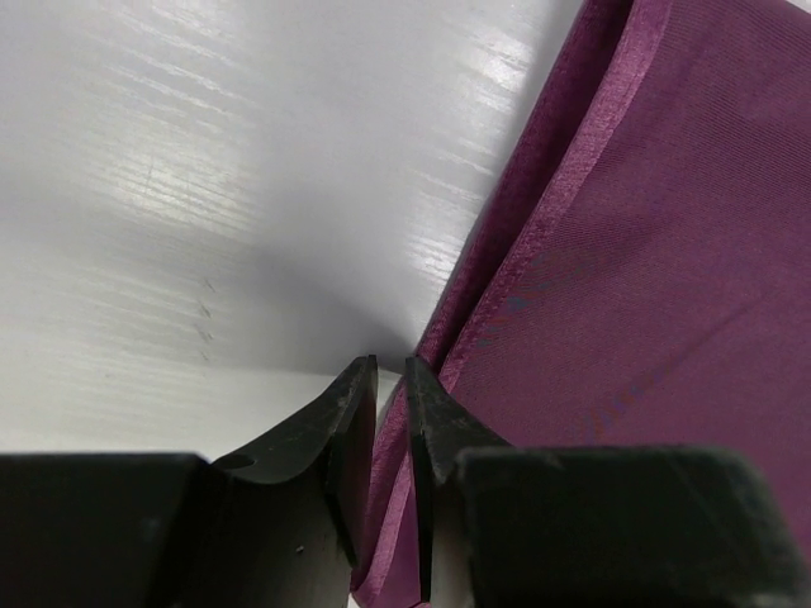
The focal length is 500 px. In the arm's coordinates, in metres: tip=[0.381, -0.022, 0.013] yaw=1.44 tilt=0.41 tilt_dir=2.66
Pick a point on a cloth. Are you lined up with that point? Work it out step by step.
Cloth: at (626, 304)
Going straight down, the gripper lands at: (389, 362)
Offset right in the picture ≈ 0.076 m
Offset up in the picture ≈ 0.013 m
Picture right, in the arm's axes = (cos(yaw), sin(yaw)) = (cos(1.44), sin(1.44)) = (0.130, 0.991)
Picture up, in the arm's axes = (-sin(yaw), cos(yaw)) = (-0.991, 0.130)
Move = offset right × picture right + offset up × picture up = 0.076 × (0.130, 0.991) + 0.013 × (-0.991, 0.130) = (-0.003, 0.077) m
Goal = tip + move = (0.381, -0.022) + (-0.003, 0.077) = (0.378, 0.055) m
Distance to move = √((-0.003)² + 0.077²) = 0.077 m
Lined up (within 0.02 m)? 0.077 ≥ 0.02, so no
